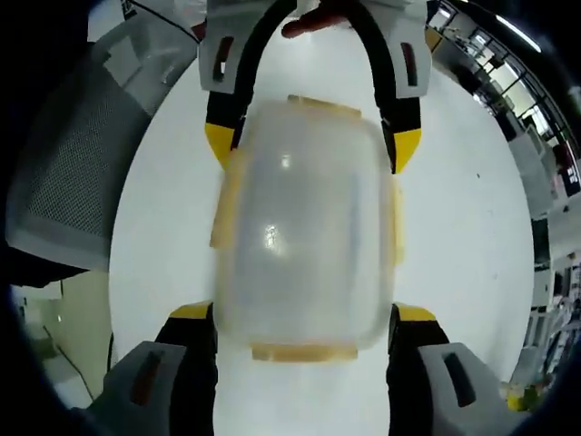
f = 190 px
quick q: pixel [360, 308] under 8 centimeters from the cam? no
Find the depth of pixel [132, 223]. about 15.5 centimeters
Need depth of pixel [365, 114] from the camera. about 23.1 centimeters
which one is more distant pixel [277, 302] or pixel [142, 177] pixel [142, 177]
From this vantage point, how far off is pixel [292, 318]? about 13.9 centimeters
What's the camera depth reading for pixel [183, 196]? about 17.1 centimeters
